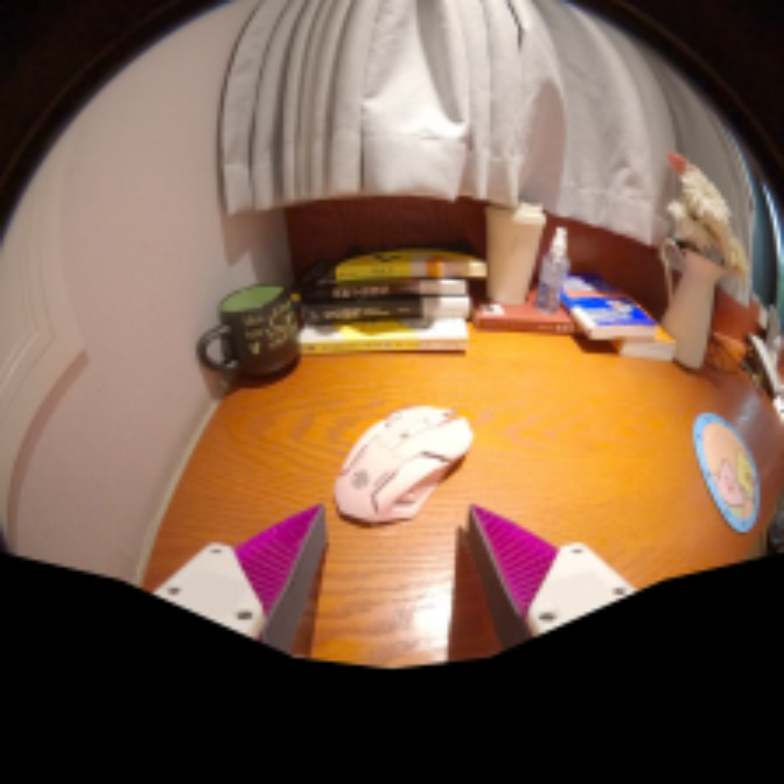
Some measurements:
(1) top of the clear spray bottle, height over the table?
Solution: 0.151 m
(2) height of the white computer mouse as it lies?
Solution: 0.041 m
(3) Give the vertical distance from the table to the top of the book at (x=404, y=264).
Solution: 0.096 m
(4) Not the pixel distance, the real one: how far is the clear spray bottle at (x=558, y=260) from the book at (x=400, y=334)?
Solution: 0.256 m
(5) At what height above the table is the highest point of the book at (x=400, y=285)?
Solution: 0.074 m
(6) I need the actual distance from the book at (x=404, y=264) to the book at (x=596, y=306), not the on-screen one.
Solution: 0.308 m
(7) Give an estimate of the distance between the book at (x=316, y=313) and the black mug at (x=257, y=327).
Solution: 0.108 m
